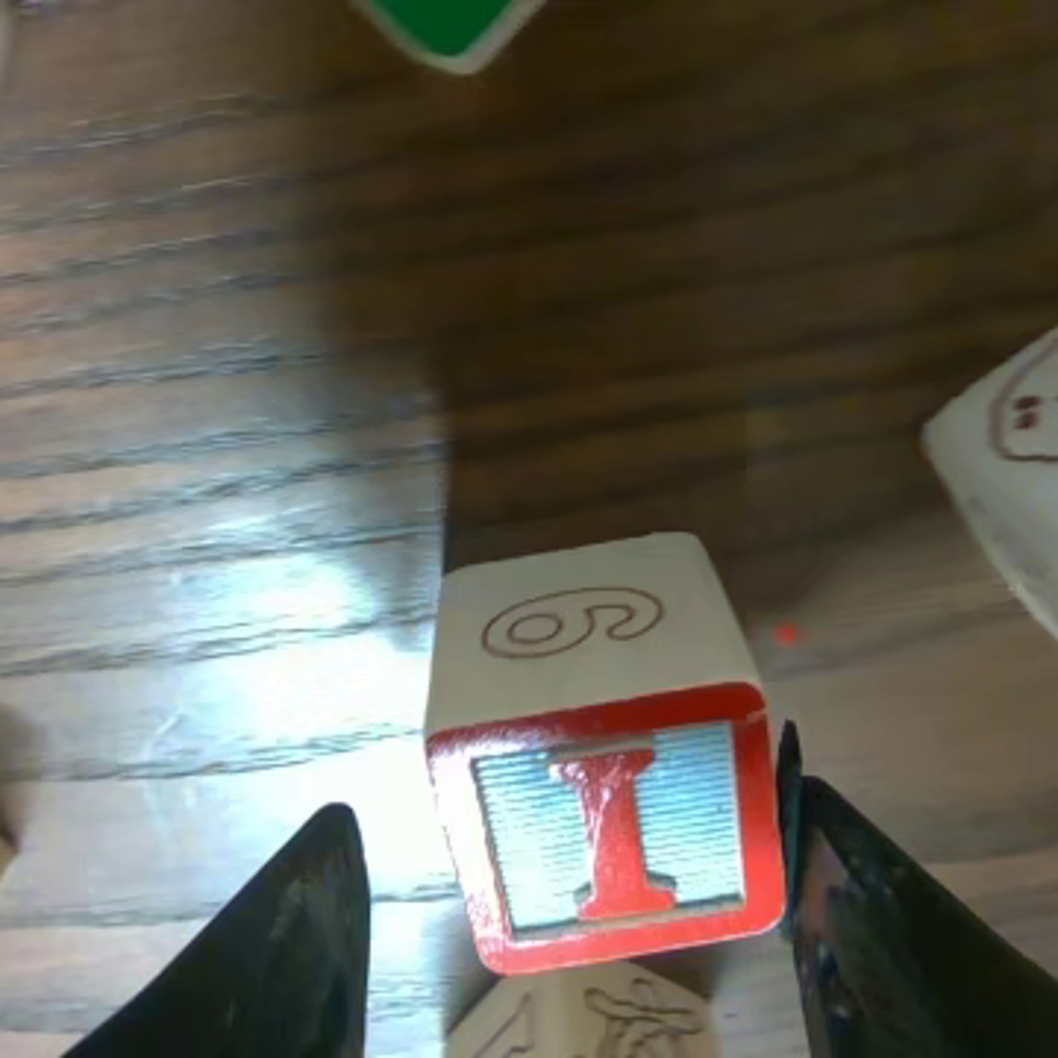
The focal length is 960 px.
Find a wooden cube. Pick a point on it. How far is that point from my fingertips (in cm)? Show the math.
Where the fingertips would meet: pixel (546, 874), depth: about 9.5 cm
Wooden cube: pixel (606, 1012), depth: about 12.4 cm
Forward = object depth - fingertip depth = 12.4 - 9.5 = 2.9 cm
Right of the fingertips: about 0.8 cm
Down from the fingertips: about 2.9 cm
Straight-line distance = sqrt(forward^2 + right^2 + down^2) = sqrt(2.9^2 + 0.8^2 + 2.9^2) = 4.2 cm
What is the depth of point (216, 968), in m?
0.07
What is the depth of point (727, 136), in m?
0.09
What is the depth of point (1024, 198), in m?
0.10
